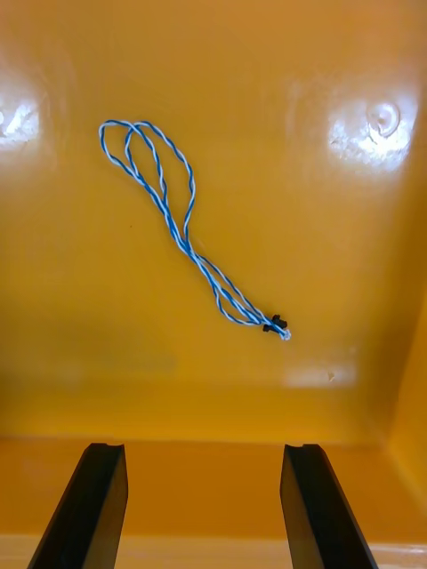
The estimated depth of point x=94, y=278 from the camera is 21 cm.
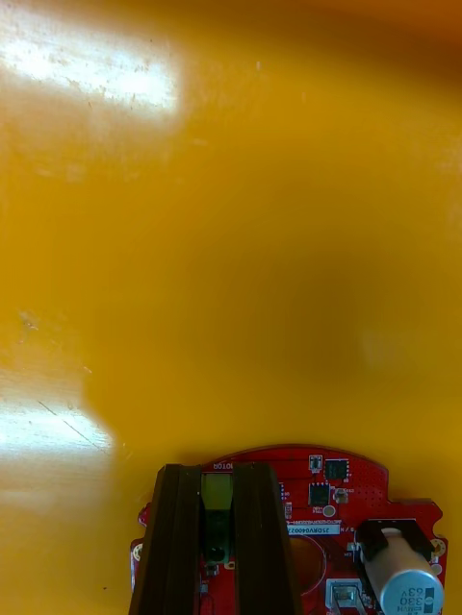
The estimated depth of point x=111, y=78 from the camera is 8 cm.
